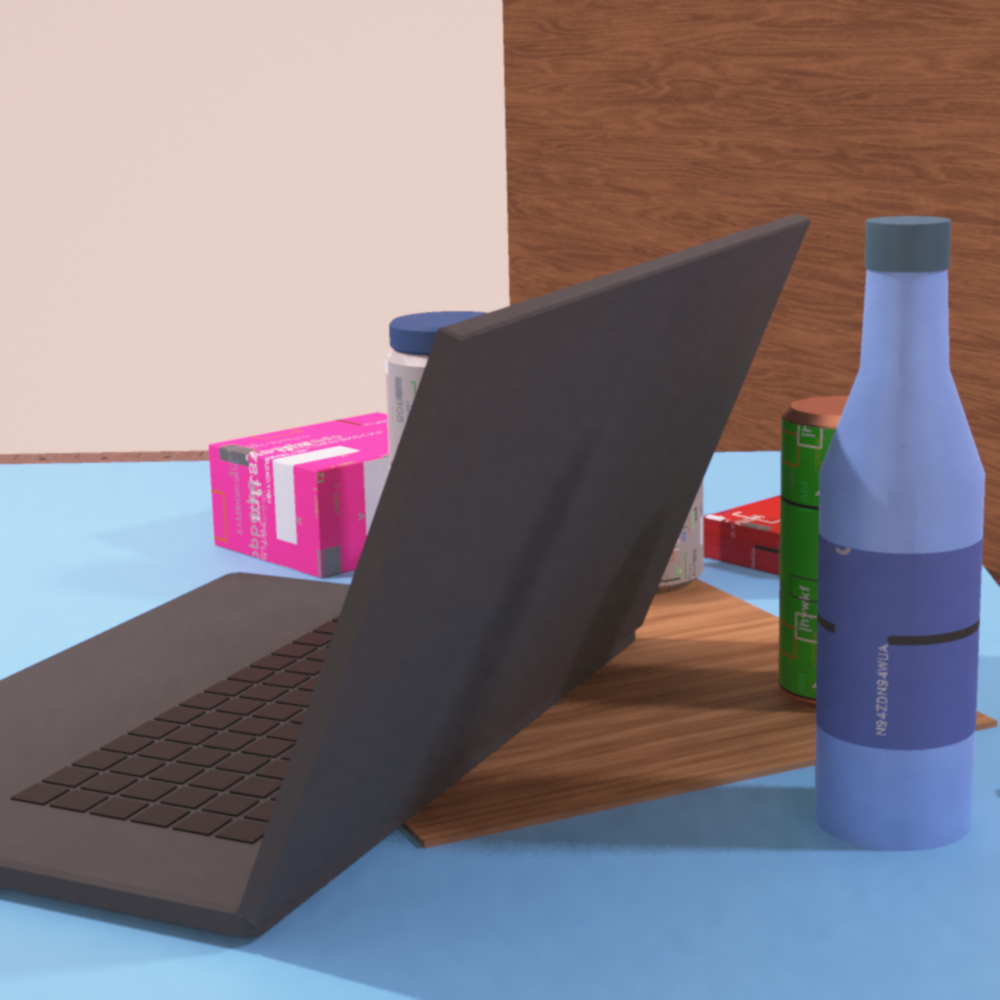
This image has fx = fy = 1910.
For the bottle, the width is 59 mm.
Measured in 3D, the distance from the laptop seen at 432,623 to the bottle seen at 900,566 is 170 mm.
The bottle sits 686 mm from the camera.
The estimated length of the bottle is 234 mm.
